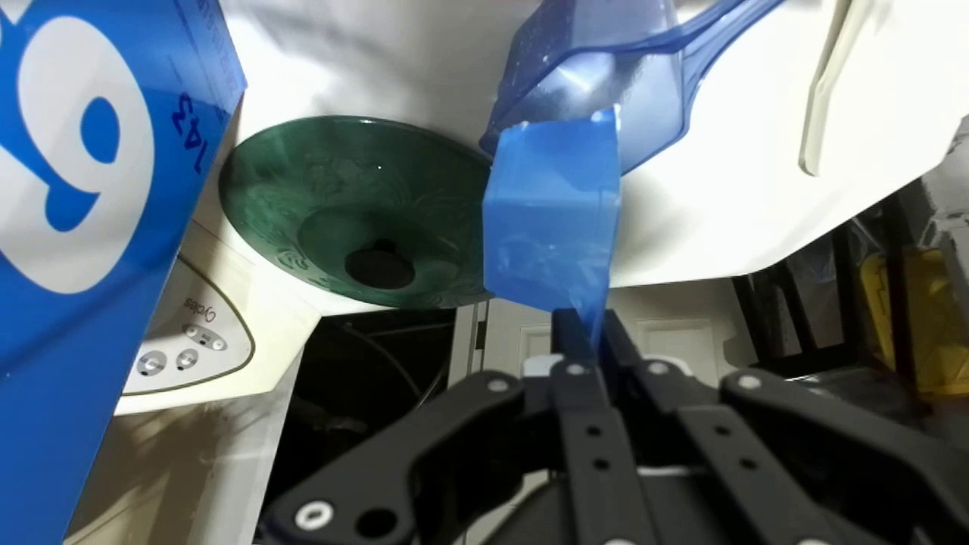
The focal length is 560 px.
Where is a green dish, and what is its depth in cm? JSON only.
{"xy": [351, 191], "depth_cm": 36.1}
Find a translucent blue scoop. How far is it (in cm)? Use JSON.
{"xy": [549, 209], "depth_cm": 15.5}
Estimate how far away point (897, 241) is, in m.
1.58
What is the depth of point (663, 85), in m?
0.21
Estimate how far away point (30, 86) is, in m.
0.16
